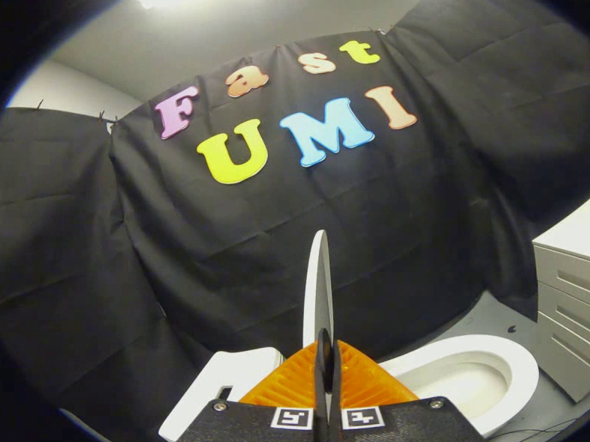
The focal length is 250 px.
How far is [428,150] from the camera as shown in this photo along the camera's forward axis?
3.154 feet

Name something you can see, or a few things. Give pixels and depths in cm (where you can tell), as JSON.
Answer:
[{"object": "grey floor", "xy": [483, 315], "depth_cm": 80.2}, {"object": "white tank", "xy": [221, 387]}, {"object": "white toilet lid", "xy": [317, 283]}, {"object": "thin cable", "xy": [534, 431]}]

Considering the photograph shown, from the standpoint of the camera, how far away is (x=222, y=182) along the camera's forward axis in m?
0.98

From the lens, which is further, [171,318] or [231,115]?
[231,115]

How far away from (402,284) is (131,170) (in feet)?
4.48

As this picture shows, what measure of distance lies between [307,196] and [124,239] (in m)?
0.81

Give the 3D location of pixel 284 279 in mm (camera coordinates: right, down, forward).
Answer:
(-43, 256, 923)

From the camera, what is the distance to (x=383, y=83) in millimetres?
1000

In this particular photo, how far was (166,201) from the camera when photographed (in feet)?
3.15

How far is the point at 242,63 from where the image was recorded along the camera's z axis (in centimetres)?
105.4

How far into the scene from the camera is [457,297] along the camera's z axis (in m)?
0.91

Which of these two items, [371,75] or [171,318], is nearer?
[171,318]

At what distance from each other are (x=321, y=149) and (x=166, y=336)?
3.469ft

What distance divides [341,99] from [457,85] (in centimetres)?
58.1

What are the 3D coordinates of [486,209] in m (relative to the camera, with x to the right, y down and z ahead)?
(0.917, -0.085, 0.929)

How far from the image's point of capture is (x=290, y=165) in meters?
0.97

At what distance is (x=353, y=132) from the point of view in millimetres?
974
